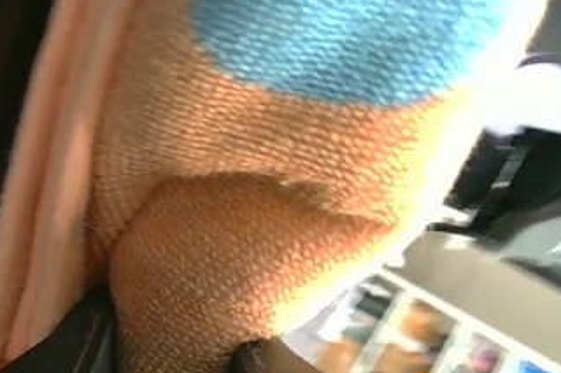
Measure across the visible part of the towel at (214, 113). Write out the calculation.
Physical size ≈ 6.3 cm
Edge pixels: (50, 23), (422, 227)
Size in pixels = √((422 - 50)² + (227 - 23)²) = 424 px
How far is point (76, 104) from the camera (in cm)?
10.6
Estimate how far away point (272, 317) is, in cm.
10.7
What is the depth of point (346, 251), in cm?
10.1
